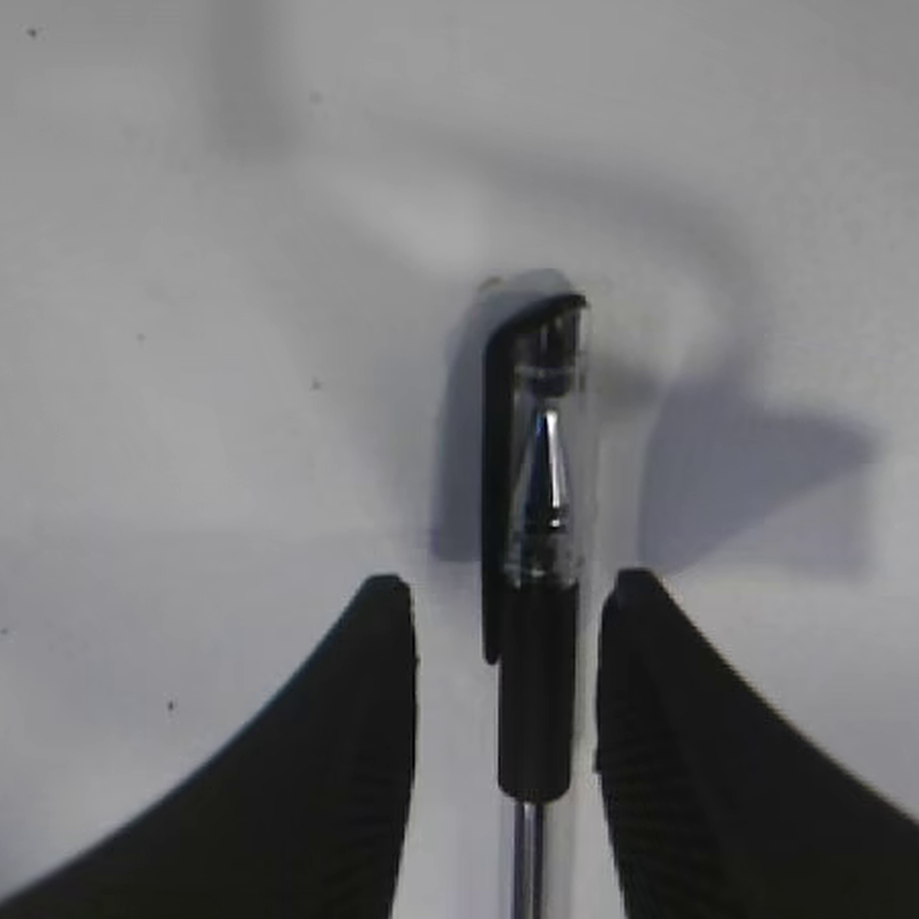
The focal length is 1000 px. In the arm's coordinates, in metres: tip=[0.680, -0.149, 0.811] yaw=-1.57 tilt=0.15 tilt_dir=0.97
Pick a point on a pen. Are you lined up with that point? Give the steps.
Pen: at (537, 615)
Spot straight below the gripper: (505, 564)
Offset right in the picture: about 0.005 m
Offset up in the picture: about -0.007 m
Picture right, in the arm's axes = (cos(yaw), sin(yaw)) = (cos(-1.57), sin(-1.57)) = (0.001, -1.000)
Picture up, in the arm's axes = (-sin(yaw), cos(yaw)) = (1.000, 0.001)
Move = offset right * picture right + offset up * picture up = 0.005 * (0.001, -1.000) + (-0.007) * (1.000, 0.001) = (-0.007, -0.005) m
Goal = tip + move = (0.680, -0.149) + (-0.007, -0.005) = (0.673, -0.154) m
Distance to move = sqrt((-0.007)^2 + (-0.005)^2) = 0.009 m
Lined up (within 0.02 m)? 0.009 < 0.02, so yes
